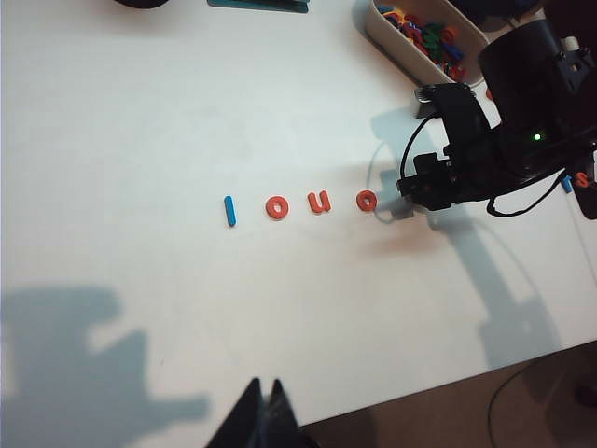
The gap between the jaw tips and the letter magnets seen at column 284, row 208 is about 0.370 m.
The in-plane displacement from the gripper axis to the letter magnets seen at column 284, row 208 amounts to 0.019 m to the left and 0.128 m down.
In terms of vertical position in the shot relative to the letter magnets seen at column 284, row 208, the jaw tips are further down.
